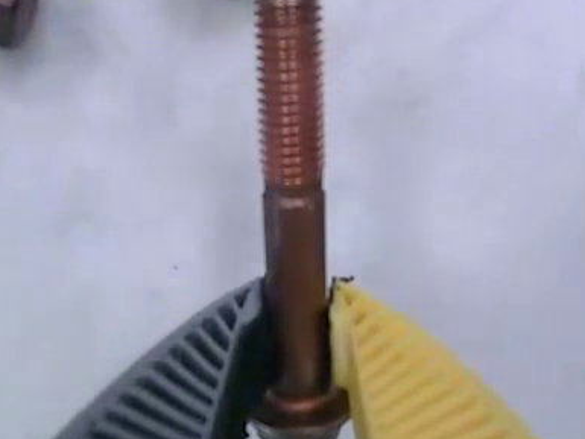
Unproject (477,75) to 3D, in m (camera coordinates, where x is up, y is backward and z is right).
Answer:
(0.033, -0.154, 0.042)

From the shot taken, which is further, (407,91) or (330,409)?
(407,91)

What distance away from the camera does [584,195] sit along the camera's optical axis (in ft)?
0.56

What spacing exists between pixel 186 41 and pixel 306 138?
4.7cm

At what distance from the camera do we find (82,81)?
0.474 ft

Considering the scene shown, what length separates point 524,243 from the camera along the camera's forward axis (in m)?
0.17

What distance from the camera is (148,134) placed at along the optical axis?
0.487 ft

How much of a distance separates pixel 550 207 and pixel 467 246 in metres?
0.02

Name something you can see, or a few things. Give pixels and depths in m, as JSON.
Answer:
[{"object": "bolt", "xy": [289, 116], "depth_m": 0.109}]

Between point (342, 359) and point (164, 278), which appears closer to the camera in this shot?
point (342, 359)

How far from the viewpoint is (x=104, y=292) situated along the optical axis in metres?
0.16

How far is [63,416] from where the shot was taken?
17.0cm

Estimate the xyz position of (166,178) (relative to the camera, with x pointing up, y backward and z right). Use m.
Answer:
(0.009, -0.152, -0.027)

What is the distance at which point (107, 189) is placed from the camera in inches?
5.95

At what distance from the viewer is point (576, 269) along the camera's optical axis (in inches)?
6.93

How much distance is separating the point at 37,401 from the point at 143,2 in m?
0.10

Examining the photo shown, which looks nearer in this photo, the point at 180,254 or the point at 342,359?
the point at 342,359

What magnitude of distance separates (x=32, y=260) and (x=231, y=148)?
0.165ft
